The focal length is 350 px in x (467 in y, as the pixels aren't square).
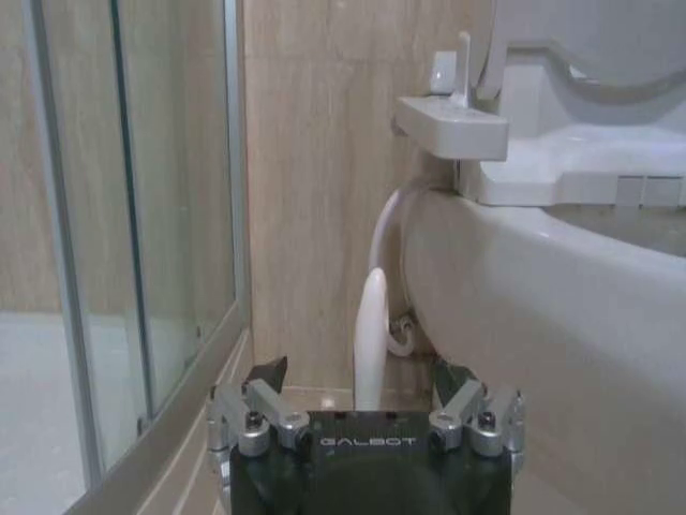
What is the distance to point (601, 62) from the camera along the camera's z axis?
43.7cm

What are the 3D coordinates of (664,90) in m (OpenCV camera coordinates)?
(0.423, -0.166, 0.452)

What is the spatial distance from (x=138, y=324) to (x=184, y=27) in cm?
39.2

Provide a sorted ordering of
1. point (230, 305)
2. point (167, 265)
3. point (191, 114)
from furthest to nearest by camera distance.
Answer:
1. point (230, 305)
2. point (191, 114)
3. point (167, 265)

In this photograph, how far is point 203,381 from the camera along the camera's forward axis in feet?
2.127

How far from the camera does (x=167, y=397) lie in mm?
547

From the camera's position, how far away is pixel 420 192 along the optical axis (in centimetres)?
58.6

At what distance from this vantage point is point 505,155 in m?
0.303

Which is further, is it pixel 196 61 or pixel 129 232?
pixel 196 61

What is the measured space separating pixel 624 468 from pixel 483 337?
15.8 cm

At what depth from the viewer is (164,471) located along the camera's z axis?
0.510 metres

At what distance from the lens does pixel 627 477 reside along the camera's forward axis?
0.893ft

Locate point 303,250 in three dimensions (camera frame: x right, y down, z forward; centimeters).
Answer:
(-8.6, -1.4, 74.9)

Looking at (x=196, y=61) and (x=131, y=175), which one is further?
(x=196, y=61)

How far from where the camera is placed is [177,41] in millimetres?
588

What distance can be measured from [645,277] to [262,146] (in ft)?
2.123

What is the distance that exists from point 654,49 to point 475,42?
0.701ft
